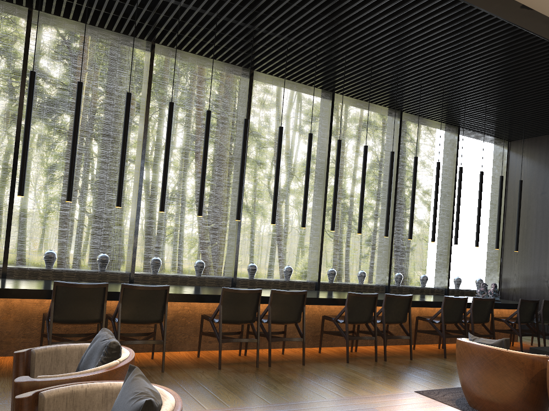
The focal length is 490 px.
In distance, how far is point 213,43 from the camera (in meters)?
6.69

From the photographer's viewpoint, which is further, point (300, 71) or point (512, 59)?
point (300, 71)

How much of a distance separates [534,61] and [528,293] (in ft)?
16.4

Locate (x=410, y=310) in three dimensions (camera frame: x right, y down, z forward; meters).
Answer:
(1.75, 1.36, 6.19)

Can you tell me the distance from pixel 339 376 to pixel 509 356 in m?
1.74

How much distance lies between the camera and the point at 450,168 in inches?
375

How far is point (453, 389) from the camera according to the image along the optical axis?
4.73 meters

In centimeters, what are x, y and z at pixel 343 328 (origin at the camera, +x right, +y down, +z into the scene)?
(95, 169, 662)

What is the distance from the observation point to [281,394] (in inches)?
163

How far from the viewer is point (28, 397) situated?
6.50 feet

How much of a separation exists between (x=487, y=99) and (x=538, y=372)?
17.3ft

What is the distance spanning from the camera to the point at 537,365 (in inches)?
149

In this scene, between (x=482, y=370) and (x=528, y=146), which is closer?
(x=482, y=370)

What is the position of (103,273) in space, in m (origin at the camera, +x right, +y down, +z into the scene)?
(-2.25, 0.89, 6.37)

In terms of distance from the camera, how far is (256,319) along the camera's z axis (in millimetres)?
5443

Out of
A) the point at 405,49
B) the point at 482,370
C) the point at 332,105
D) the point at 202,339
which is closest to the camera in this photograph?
the point at 482,370

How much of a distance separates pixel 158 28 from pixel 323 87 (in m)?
2.80

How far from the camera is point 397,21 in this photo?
5625mm

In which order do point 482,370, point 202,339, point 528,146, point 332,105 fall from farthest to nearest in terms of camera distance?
point 528,146, point 332,105, point 202,339, point 482,370

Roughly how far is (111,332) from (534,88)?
7026 mm

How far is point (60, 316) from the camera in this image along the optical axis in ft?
14.0

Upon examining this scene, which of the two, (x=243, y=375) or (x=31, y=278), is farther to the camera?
(x=31, y=278)

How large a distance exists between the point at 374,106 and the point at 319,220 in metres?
2.34
